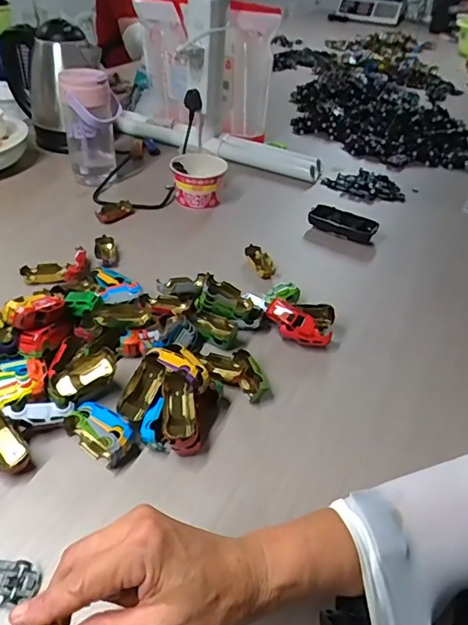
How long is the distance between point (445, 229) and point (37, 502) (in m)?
0.686

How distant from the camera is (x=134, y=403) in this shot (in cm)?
47.9

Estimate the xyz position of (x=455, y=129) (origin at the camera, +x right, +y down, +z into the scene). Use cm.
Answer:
(39.8, -32.9, 87.2)

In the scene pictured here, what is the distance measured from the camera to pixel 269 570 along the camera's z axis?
29.7cm

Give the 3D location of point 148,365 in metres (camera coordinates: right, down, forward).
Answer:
(-0.087, 0.053, 0.493)

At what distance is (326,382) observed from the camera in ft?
1.791

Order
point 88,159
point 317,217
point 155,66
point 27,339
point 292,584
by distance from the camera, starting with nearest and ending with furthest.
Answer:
1. point 292,584
2. point 27,339
3. point 317,217
4. point 88,159
5. point 155,66

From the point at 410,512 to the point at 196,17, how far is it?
83.5 cm

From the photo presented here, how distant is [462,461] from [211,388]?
0.232 meters

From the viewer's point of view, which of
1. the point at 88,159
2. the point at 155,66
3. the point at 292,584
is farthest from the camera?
the point at 155,66

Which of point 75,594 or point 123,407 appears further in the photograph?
point 123,407

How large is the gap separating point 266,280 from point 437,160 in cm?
42.7

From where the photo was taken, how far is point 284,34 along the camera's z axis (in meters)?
1.469

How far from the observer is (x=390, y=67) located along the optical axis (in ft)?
3.337

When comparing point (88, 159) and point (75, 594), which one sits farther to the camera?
point (88, 159)

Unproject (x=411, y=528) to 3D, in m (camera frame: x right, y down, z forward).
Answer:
(0.122, 0.149, 0.334)

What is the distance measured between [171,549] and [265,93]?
919 millimetres

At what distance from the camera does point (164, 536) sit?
27.7 centimetres

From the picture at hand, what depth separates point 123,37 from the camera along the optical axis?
61.79 inches

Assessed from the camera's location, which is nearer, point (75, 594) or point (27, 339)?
point (75, 594)

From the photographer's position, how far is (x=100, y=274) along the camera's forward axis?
2.076 feet

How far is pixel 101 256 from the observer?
27.91 inches

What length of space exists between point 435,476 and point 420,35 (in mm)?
953
